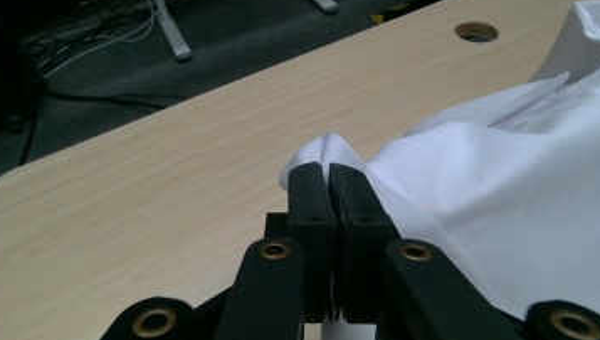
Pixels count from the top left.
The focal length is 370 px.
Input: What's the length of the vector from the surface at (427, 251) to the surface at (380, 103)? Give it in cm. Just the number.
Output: 32.0
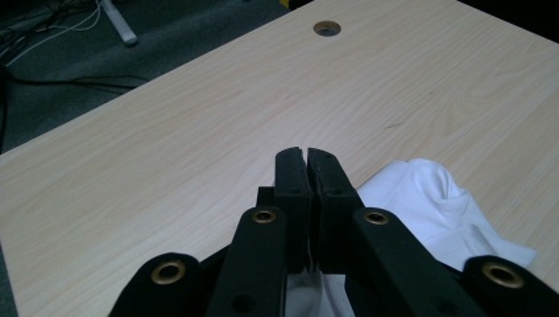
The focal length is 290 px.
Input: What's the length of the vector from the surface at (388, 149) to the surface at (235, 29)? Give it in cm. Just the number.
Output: 148.0
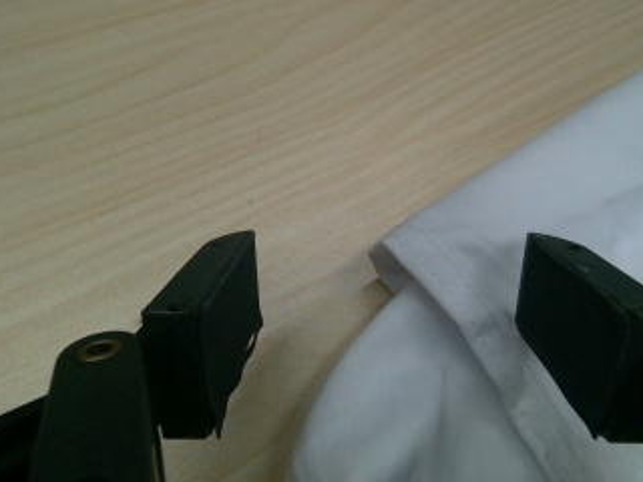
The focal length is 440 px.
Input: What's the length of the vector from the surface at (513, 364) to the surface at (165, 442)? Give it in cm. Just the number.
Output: 8.0
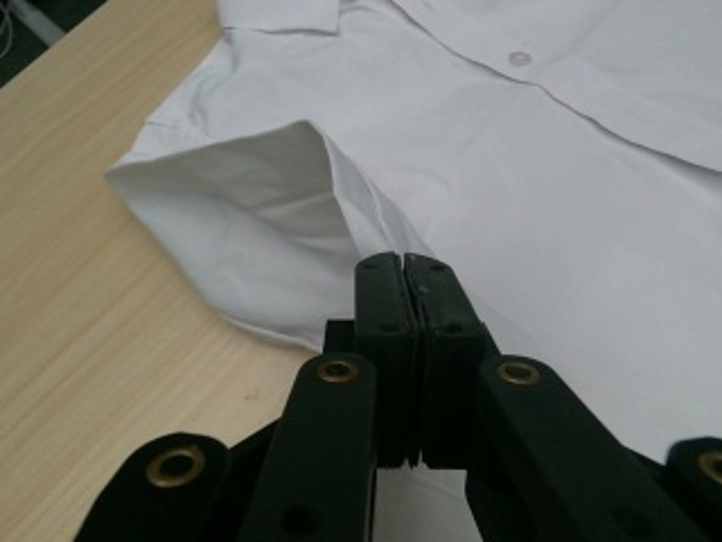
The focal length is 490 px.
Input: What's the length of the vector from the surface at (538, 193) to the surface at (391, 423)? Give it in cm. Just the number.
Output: 16.8
